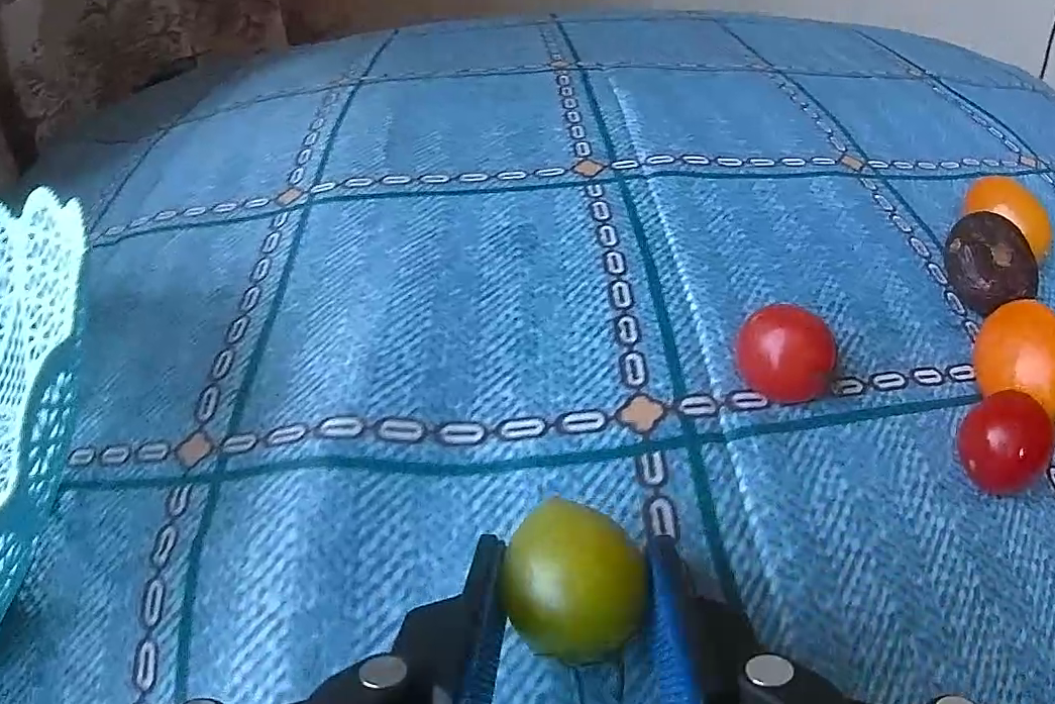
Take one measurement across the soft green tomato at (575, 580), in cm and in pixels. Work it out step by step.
Real span ≈ 2.8 cm
Opposite edges: (550, 655), (599, 513)
Apparent span = sqrt((599 - 550)^2 + (655 - 513)^2) = 150 px
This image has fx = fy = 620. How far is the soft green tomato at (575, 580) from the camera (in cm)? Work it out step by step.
Depth = focal length * real span / apparent span = 620 * 2.8 / 150 = 11.6 cm
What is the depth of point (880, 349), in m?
0.181
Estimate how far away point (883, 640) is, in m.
0.122
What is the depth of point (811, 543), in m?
0.138
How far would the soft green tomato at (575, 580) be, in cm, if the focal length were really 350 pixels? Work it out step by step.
Depth = focal length * real span / apparent span = 350 * 2.8 / 150 = 6.5 cm
